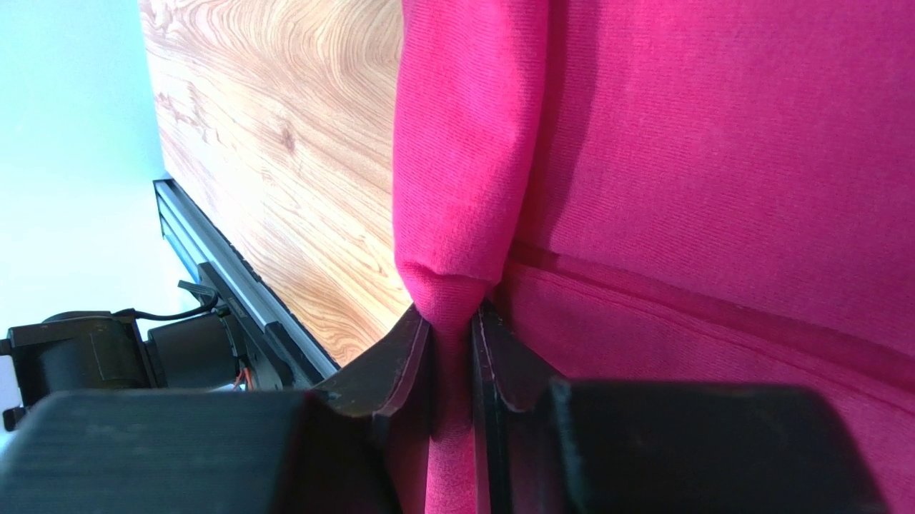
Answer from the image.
With the gripper as reference, the pink cloth at (x=655, y=145) sits to the right.
